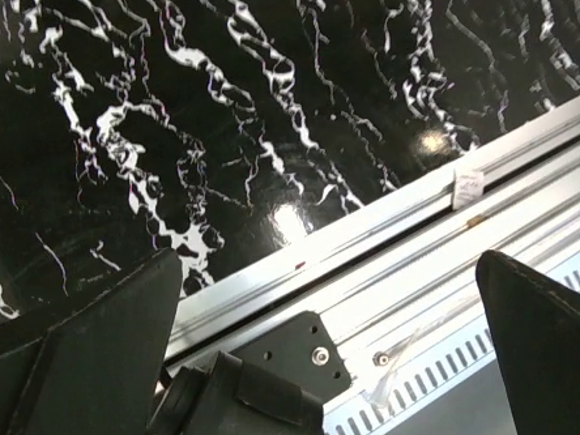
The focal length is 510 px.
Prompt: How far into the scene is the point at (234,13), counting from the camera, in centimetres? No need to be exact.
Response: 43 centimetres

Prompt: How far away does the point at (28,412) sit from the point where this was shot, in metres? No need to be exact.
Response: 0.08 metres

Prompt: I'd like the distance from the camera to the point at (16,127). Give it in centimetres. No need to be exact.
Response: 39 centimetres

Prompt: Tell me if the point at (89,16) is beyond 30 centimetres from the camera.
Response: Yes

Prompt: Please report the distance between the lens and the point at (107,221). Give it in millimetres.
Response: 396 millimetres

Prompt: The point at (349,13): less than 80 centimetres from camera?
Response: Yes

